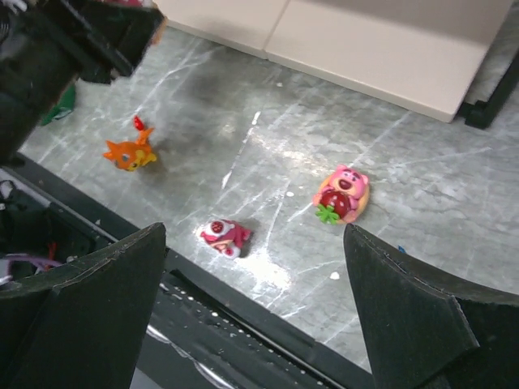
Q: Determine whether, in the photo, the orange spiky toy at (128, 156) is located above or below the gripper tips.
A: above
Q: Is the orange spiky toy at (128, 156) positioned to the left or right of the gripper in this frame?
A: left
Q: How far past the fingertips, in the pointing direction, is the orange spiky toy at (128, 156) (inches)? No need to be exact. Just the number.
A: 8
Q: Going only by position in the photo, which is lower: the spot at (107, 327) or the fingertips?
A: the spot at (107, 327)
